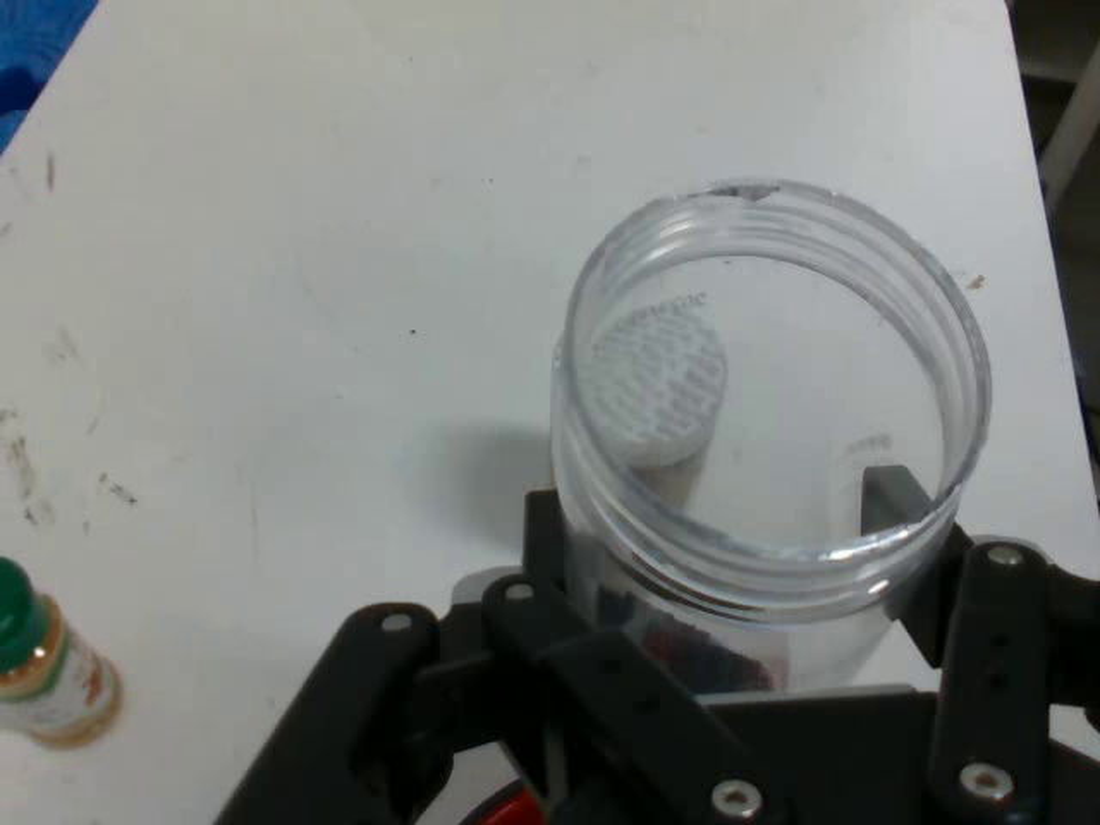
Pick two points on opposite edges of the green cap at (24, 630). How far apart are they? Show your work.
Physical size ≈ 2.9 cm
Edges: (24, 573), (24, 662)
Apparent size = 662 - 573 = 89 px
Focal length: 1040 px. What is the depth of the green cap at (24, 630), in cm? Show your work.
Distance from the camera = focal length * physical size / apparent size = 1040 * 2.9 / 89 = 33.9 cm
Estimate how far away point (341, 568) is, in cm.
45.7
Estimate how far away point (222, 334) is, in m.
0.53
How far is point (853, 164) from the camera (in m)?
0.61
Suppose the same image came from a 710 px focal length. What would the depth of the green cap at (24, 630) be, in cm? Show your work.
Distance from the camera = focal length * physical size / apparent size = 710 * 2.9 / 89 = 23.1 cm
